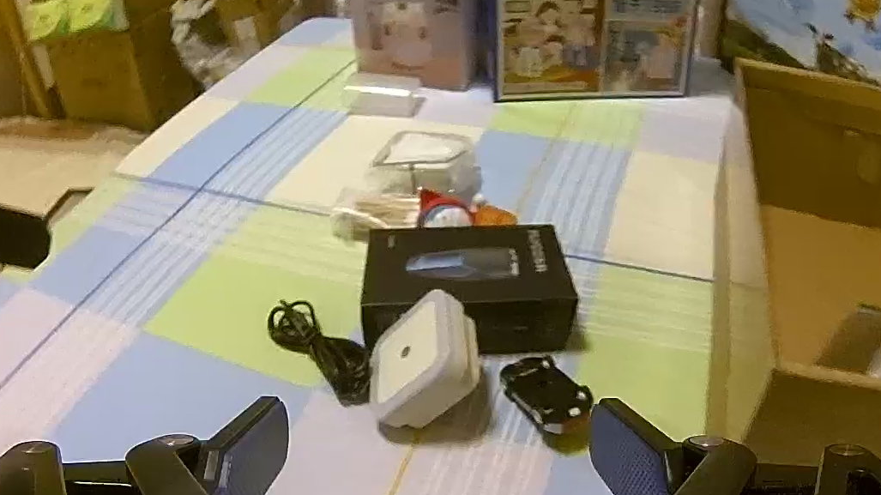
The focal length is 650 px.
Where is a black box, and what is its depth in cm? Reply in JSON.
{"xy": [509, 275], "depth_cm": 38.4}
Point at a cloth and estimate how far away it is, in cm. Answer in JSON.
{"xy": [137, 337], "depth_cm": 41.1}
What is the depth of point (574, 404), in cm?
32.4
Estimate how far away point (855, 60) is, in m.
0.529
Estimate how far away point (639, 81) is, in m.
0.650
